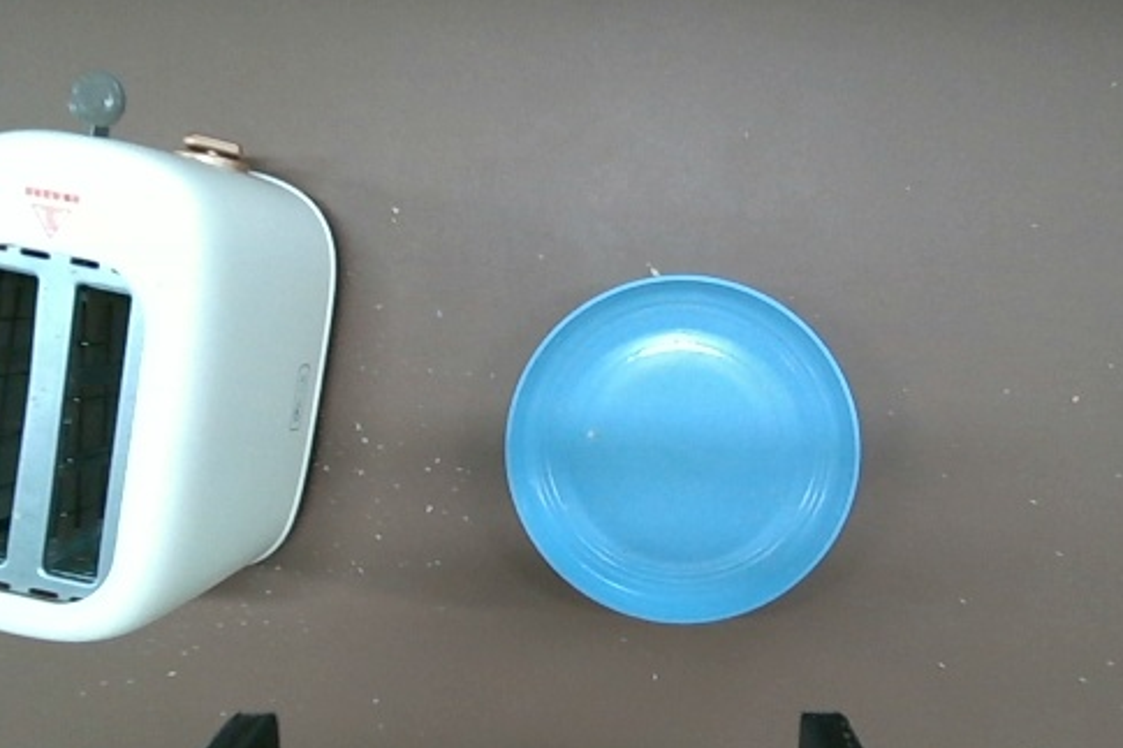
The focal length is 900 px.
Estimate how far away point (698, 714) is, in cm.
54.2
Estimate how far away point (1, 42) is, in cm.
52.0
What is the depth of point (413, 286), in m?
0.523
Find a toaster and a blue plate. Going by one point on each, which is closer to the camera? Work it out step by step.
Toaster: pixel (123, 302), depth ≈ 39.3 cm
Blue plate: pixel (679, 418), depth ≈ 51.5 cm
Depths: 39.3 < 51.5
Answer: toaster
